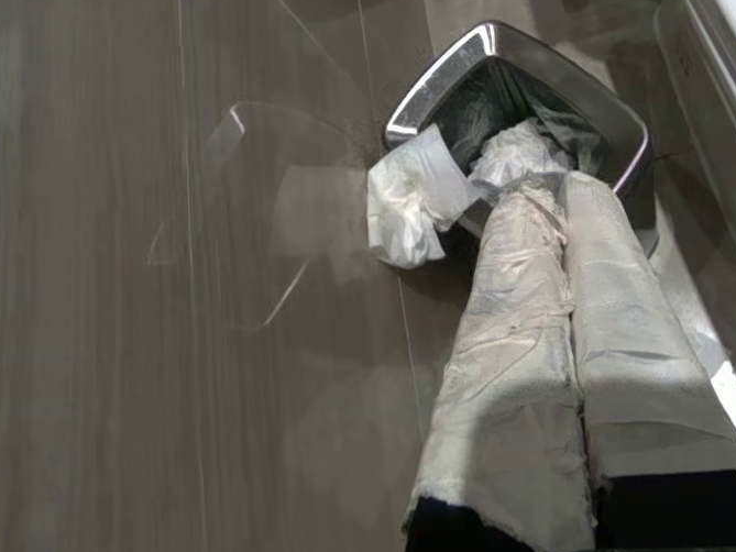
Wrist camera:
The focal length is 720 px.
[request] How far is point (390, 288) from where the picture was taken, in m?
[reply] 0.652
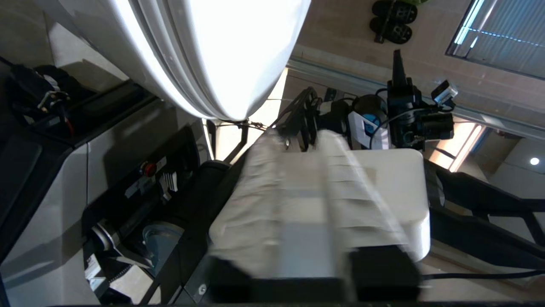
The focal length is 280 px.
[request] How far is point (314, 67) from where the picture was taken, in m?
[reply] 1.202
